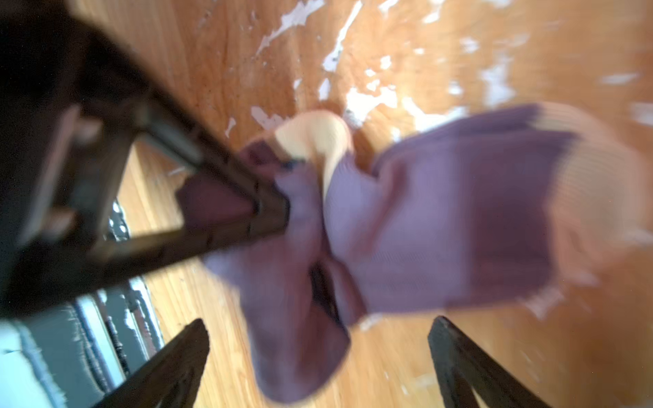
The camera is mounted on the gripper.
What's the range from the camera to pixel <101, 40>? Round it. -> 5 centimetres
What is the Euclidean distance between pixel <101, 40> and pixel <418, 35>? Round it. -> 11 centimetres
Work out which of pixel <576, 228> and pixel <282, 358> is closer to the camera. -> Pixel <282, 358>
Under 20 centimetres from the camera, pixel <238, 125>? -> Yes
depth from camera for pixel <479, 56>
Round it. -> 10 centimetres
How far is it from pixel <479, 56> over to pixel <282, 358>? Round it. -> 14 centimetres
How far is pixel <402, 295> from where the picture was taken? Round it. -> 12 centimetres
What's the spatial distance between pixel <238, 125> and pixel <576, 228>? Round it. -> 17 centimetres
